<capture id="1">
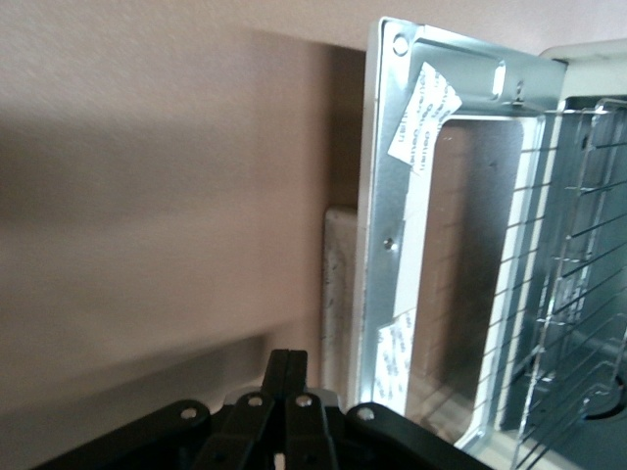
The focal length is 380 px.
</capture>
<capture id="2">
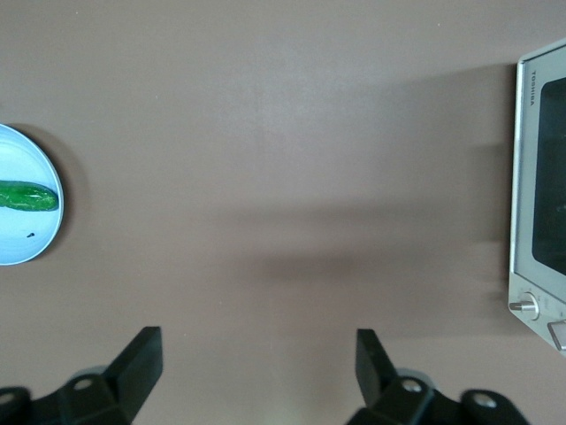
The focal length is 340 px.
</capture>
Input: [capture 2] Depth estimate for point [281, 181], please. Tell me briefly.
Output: Somewhere near 527mm.
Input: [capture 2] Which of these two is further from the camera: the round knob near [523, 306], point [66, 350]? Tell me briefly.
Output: Point [66, 350] is more distant.
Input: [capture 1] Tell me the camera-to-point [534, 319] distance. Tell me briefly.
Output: It's 299mm away.
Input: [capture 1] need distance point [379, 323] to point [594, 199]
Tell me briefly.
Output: It comes to 227mm.
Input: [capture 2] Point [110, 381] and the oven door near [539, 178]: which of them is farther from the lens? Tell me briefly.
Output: The oven door near [539, 178] is the more distant one.
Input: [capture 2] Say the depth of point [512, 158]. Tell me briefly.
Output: It's 501mm away.
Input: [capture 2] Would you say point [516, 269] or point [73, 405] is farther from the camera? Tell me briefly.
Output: Point [516, 269], by depth.
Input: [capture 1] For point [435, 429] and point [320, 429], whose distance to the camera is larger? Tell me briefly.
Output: Point [435, 429] is deeper.
